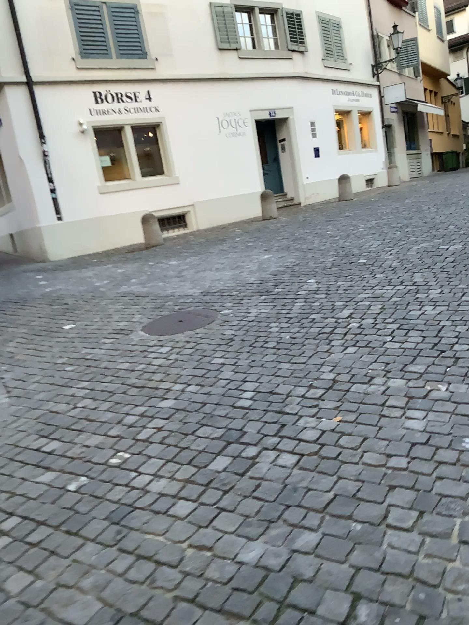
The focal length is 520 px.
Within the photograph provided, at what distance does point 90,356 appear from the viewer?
4.46m

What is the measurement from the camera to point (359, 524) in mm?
1896

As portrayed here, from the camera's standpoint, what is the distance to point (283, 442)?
2.55 metres

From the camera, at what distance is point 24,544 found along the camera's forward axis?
2.17 metres

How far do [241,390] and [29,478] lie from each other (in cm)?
129

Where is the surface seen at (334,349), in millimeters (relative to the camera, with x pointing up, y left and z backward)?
(-297, -692, -3564)

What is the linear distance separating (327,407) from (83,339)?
292 centimetres

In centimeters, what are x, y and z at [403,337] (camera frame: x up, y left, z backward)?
(-21, -115, -354)

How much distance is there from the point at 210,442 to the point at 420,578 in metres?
1.30

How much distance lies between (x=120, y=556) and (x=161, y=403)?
136 centimetres

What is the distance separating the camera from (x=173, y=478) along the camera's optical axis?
2430 millimetres

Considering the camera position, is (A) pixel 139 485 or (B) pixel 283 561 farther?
(A) pixel 139 485

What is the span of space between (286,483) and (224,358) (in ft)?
5.41

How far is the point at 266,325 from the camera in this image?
437 cm

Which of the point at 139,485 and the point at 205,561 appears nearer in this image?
the point at 205,561

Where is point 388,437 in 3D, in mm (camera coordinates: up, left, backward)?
(-610, -719, -2418)

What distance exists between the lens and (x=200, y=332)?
4.52 metres

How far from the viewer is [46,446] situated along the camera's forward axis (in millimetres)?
3012

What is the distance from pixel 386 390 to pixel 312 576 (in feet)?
4.45

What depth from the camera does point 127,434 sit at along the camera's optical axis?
9.70 ft
